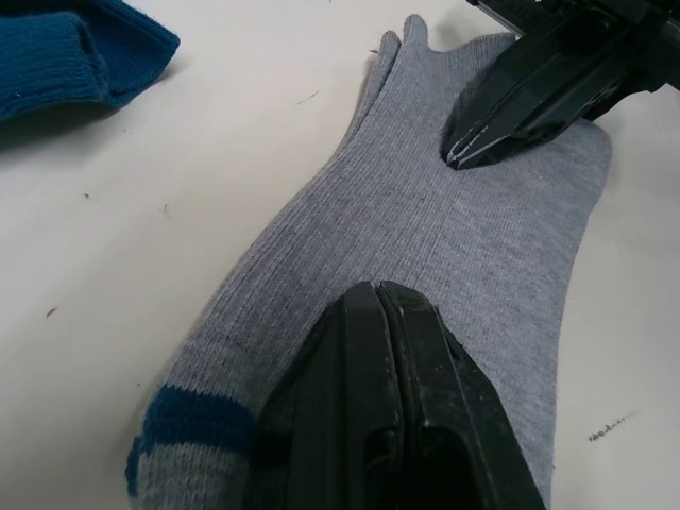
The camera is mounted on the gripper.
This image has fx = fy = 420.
Input: what is distance of point (124, 77) to the camera
Answer in centimetres.
Output: 11.3 centimeters
Input: I want to know how far point (389, 332) is from the camera. Answer in centimetres.
Output: 7.1 centimeters
Input: Estimate the distance from the camera to point (63, 91). Answer in centimetres.
Output: 9.0 centimeters
Input: Out of point (228, 413) and point (36, 190), which is closer in?
Output: point (228, 413)
Input: Find the distance between point (113, 393) and the camera. Answer in centimetres.
Output: 8.0 centimeters
Input: How far does point (394, 337) lie from the point of view of this shot in centimetres?
Output: 6.9 centimeters
Input: How far is point (124, 77) from point (394, 337) in centimetres?
Output: 10.2 centimeters
